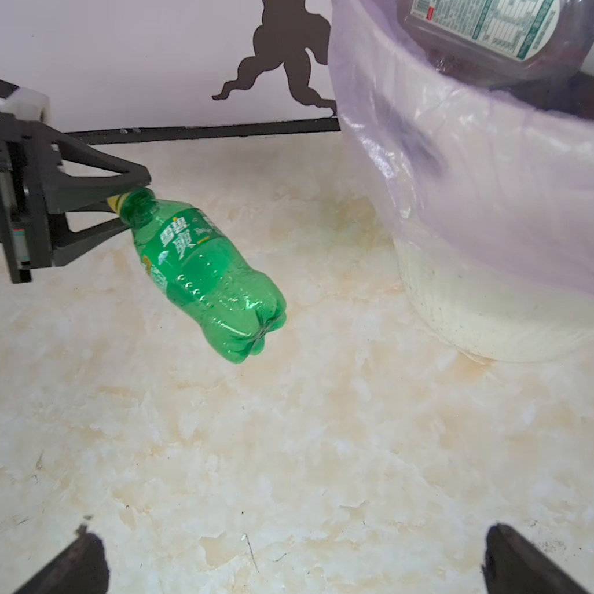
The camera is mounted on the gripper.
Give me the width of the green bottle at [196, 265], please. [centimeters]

5

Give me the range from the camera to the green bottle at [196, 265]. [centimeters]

26

